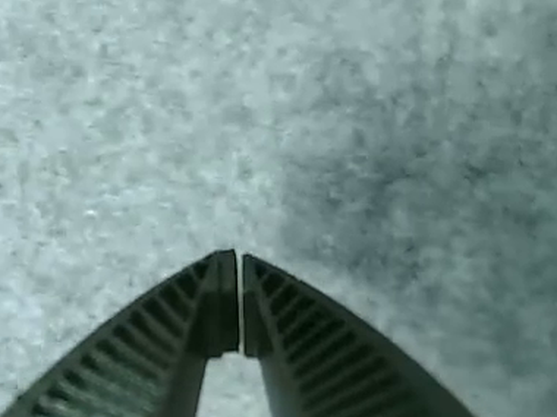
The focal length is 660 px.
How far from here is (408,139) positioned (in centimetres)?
12.4

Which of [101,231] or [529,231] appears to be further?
[101,231]

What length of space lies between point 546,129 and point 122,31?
8.8cm

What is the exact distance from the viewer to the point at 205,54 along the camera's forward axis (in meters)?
0.14

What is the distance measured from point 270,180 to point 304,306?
32 mm

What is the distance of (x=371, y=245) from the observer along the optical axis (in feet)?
0.43

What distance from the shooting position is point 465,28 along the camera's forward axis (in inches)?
4.61

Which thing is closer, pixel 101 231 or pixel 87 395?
pixel 87 395

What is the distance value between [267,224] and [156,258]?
1.12 inches

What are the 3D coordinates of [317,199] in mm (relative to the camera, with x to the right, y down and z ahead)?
(8, -2, 133)

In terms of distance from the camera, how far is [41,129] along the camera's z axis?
153 mm

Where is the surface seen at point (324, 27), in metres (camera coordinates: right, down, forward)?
(0.009, -0.035, 0.126)

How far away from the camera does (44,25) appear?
0.15m

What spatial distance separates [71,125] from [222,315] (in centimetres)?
6.1

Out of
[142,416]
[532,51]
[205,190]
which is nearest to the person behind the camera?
[142,416]

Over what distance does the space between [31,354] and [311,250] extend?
0.08m

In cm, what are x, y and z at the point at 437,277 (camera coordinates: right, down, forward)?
(3.0, 1.3, 12.7)

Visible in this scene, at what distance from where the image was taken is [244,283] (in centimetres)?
12.3

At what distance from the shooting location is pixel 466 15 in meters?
0.12

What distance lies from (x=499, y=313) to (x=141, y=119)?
8.3 centimetres

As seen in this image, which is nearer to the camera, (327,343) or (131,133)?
(327,343)

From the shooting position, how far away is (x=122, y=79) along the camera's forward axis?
0.14 metres

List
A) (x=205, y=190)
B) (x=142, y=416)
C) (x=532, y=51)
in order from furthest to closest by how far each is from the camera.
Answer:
(x=205, y=190)
(x=532, y=51)
(x=142, y=416)
